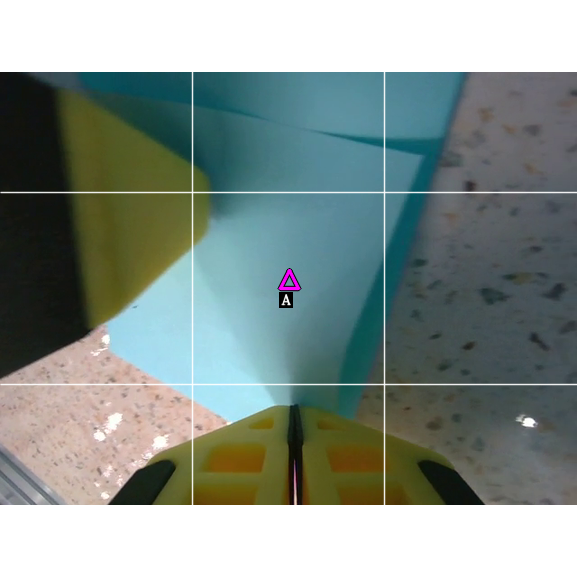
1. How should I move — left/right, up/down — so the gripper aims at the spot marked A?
0.2 cm left, 3.6 cm up
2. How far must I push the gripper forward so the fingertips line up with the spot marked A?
1.2 cm
